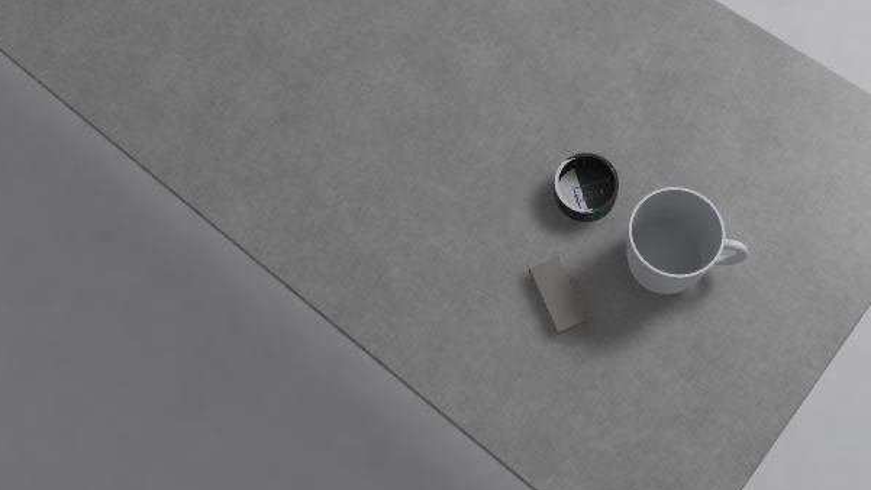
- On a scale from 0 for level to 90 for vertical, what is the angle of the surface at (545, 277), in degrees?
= 0
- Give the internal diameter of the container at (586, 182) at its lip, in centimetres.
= 6
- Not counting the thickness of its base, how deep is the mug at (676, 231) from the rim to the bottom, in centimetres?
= 9
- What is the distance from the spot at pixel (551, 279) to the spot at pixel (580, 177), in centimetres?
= 12
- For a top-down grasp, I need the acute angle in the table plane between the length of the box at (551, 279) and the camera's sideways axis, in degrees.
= 68
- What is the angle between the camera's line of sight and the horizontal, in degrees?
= 73
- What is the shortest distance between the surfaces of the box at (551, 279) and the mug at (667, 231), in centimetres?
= 6
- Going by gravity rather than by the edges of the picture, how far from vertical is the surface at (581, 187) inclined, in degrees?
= 90
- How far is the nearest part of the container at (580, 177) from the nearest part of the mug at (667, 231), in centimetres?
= 3
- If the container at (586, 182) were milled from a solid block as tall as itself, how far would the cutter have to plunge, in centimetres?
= 3
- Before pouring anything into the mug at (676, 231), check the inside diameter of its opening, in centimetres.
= 9
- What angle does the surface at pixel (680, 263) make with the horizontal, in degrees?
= 0
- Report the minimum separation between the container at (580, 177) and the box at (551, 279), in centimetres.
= 5
